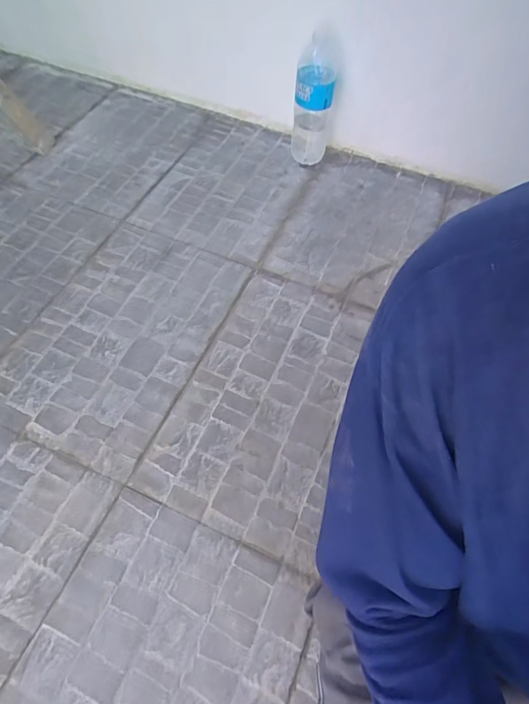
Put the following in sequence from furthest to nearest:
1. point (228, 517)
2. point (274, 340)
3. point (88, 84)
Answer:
point (88, 84) > point (274, 340) > point (228, 517)

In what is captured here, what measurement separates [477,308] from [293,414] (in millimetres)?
506

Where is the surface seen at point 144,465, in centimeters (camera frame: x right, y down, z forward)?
(-17.3, 16.4, 60.7)

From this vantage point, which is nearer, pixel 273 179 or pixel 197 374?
pixel 197 374

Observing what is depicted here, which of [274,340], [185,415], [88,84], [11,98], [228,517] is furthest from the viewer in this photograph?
[88,84]

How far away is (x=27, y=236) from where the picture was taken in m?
0.83

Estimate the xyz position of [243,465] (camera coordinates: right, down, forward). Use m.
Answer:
(-0.031, 0.164, 0.609)

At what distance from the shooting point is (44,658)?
48.8 centimetres

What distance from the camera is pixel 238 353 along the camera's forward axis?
2.333ft

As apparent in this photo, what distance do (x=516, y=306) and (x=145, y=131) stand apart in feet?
3.47

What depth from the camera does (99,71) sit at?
1.08 meters

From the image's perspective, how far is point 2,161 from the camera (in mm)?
936

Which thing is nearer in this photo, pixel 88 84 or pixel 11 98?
pixel 11 98

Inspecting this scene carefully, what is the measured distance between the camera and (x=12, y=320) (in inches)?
28.37

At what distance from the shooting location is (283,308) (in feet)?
2.50

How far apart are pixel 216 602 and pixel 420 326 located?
49.0 centimetres

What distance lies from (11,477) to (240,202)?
0.66 m

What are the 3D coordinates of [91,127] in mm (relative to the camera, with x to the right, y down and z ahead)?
(-404, -523, 980)

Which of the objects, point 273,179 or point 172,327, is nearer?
point 172,327

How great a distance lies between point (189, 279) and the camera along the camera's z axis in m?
0.78

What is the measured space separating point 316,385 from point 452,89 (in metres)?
0.76

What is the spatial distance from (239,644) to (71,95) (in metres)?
1.26

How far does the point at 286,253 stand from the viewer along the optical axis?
832 millimetres
